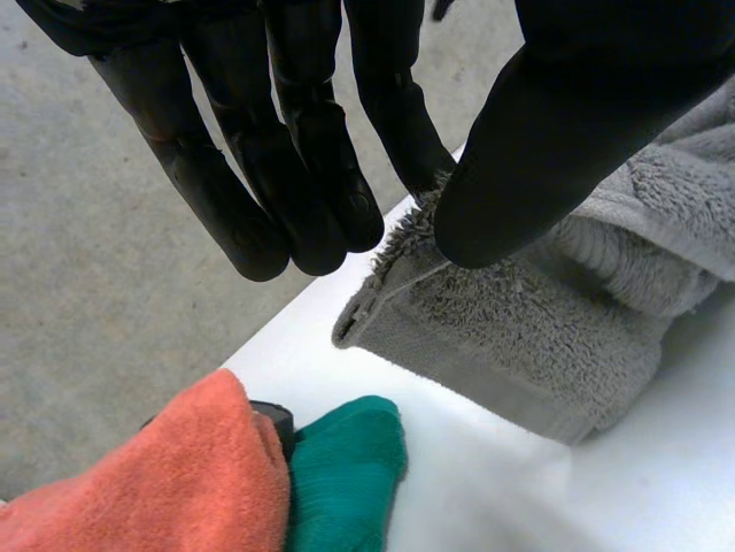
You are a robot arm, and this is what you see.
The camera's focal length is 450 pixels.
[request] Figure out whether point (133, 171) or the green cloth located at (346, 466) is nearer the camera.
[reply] the green cloth located at (346, 466)
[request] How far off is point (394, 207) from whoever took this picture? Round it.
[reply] 82 cm
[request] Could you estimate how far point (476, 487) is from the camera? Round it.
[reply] 28 cm
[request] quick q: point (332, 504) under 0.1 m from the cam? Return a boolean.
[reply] false
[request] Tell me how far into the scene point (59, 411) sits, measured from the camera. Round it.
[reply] 63 cm
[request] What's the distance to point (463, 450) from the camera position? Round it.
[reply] 30 cm
